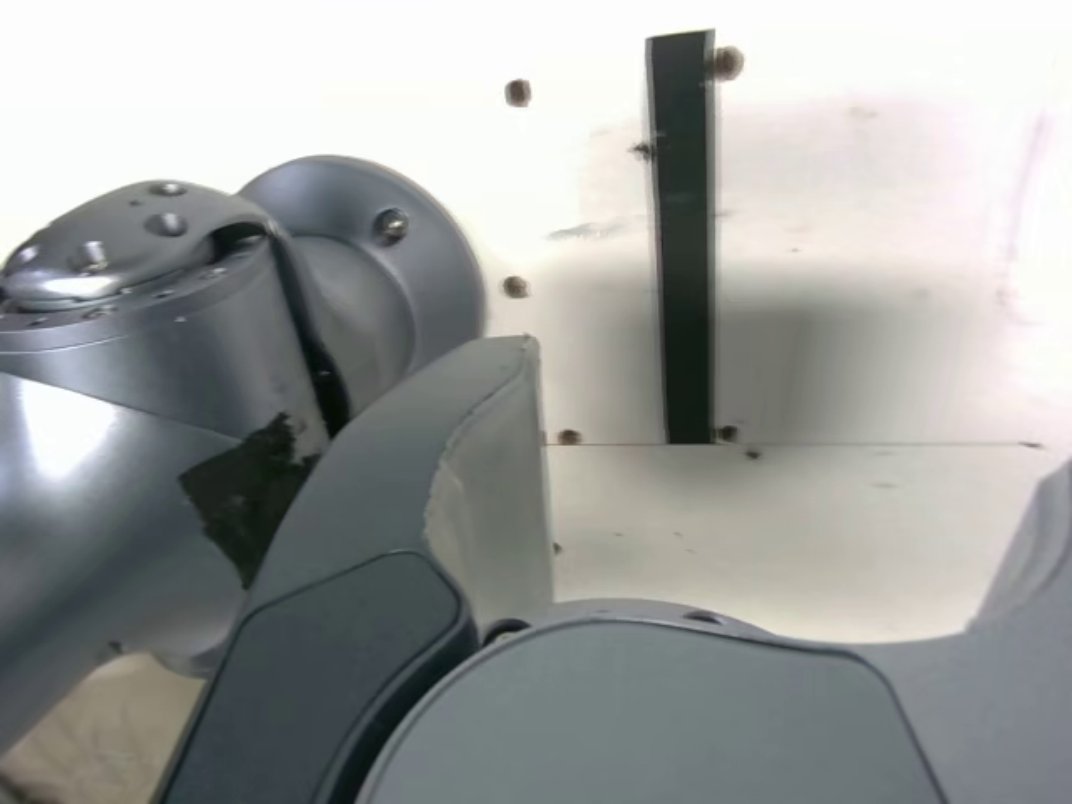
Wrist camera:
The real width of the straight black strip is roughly 1.9 centimeters.
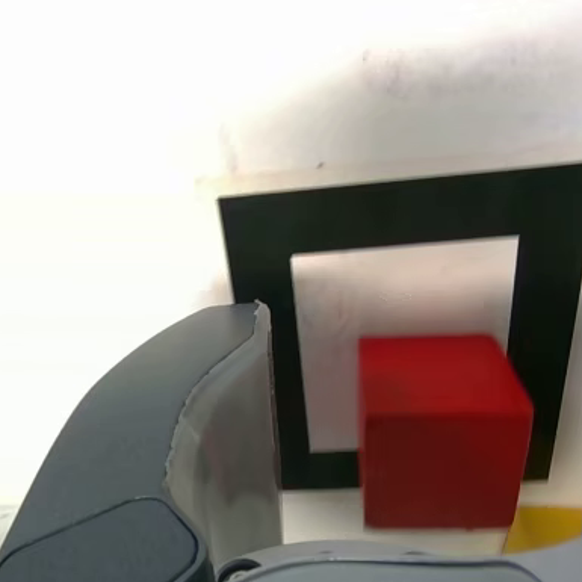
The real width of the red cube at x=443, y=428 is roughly 4.1 centimeters.
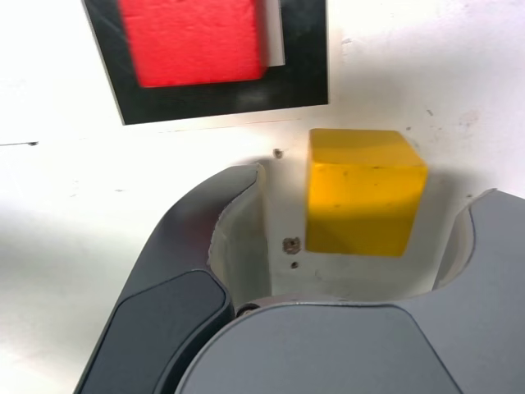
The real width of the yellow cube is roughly 4.0 centimeters.
